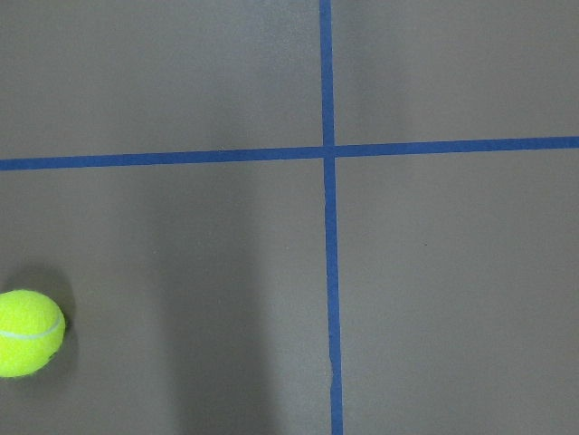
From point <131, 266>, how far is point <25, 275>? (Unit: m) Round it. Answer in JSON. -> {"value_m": 0.10}
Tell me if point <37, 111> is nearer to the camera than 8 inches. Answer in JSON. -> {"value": false}
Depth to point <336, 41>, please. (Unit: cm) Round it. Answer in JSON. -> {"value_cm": 37}
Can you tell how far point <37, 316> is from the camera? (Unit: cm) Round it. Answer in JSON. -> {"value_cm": 33}
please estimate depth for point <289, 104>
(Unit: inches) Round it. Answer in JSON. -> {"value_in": 14}
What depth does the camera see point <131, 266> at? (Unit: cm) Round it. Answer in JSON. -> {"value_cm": 37}
